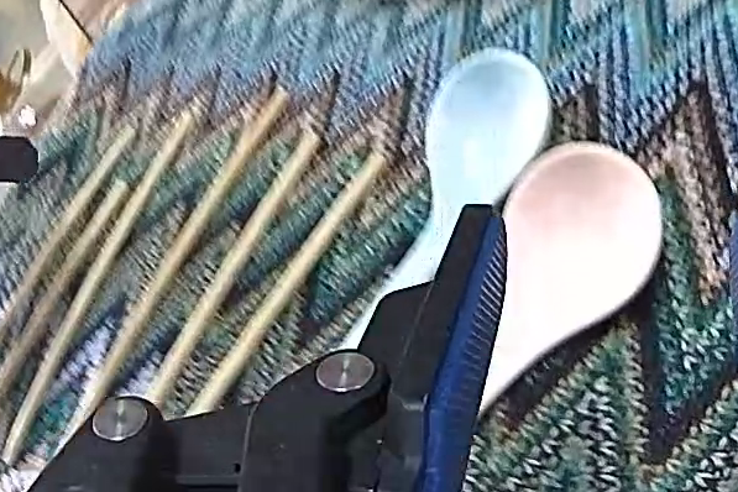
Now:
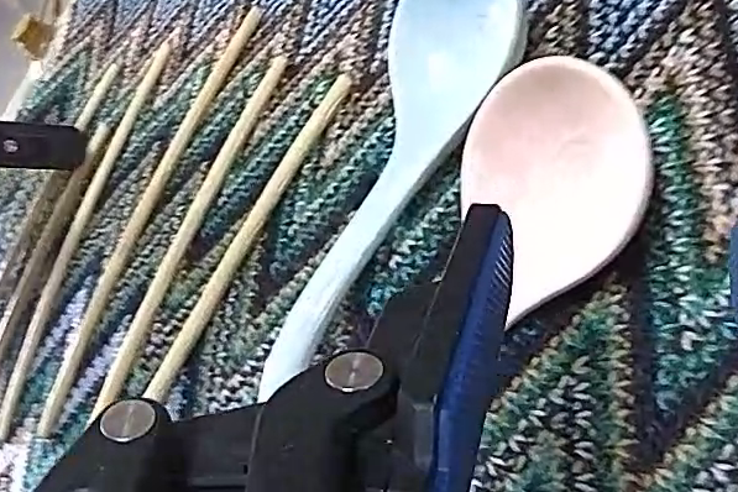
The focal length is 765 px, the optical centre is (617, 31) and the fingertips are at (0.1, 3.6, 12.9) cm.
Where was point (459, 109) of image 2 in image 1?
[495, 185]
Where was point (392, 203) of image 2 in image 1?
[430, 260]
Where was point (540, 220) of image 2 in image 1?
[564, 269]
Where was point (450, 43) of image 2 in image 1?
[482, 132]
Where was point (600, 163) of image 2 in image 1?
[619, 226]
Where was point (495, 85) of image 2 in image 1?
[529, 166]
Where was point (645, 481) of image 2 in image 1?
[658, 469]
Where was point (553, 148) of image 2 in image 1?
[579, 215]
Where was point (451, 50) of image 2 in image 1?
[484, 137]
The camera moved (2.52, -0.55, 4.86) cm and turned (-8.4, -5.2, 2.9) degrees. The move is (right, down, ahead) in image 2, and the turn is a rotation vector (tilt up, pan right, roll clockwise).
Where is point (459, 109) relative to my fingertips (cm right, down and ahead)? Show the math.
Match in image 1: (495, 185)
Lens distortion: small
With the camera's turn undone = (495, 185) rotated by (8.4, 5.2, -2.9) degrees = (572, 74)
Disparity in x = 572 - 459 = 113 px
Pixels from centre = 572 - 617 = -45 px
Depth = (focal length * move right - pixels from centre * move ahead) / disparity = (765 * 2.52 - (-45) * 4.86) / 113 = (1927.8 - (-218.7)) / 113 = 2146.5 / 113 = 19.0 cm
Right of the camera = (x - centre x) * depth / focal length = (459 - 617) * 19.0 / 765 = -3.9 cm
Down from the camera = (y - centre y) * depth / focal length = (109 - 31) * 19.0 / 765 = 1.9 cm
Offset = (right, down, depth) - fingertips = (-3.9, 1.9, 19.0) - (0.1, 3.6, 12.9) = (-4.0, -1.7, 6.1) cm
Between the fingers? no
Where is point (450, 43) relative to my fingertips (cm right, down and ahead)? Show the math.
Match in image 1: (482, 132)
Lens distortion: small
With the camera's turn undone = (482, 132) rotated by (8.4, 5.2, -2.9) degrees = (556, 24)
Disparity in x = 556 - 450 = 106 px
Pixels from centre = 556 - 617 = -61 px
Depth = (focal length * move right - pixels from centre * move ahead) / disparity = (765 * 2.52 - (-61) * 4.86) / 106 = (1927.8 - (-296.46)) / 106 = 2224.26 / 106 = 21.0 cm
Right of the camera = (x - centre x) * depth / focal length = (450 - 617) * 21.0 / 765 = -4.6 cm
Down from the camera = (y - centre y) * depth / focal length = (43 - 31) * 21.0 / 765 = 0.3 cm
Offset = (right, down, depth) - fingertips = (-4.6, 0.3, 21.0) - (0.1, 3.6, 12.9) = (-4.7, -3.3, 8.1) cm
Between the fingers? no
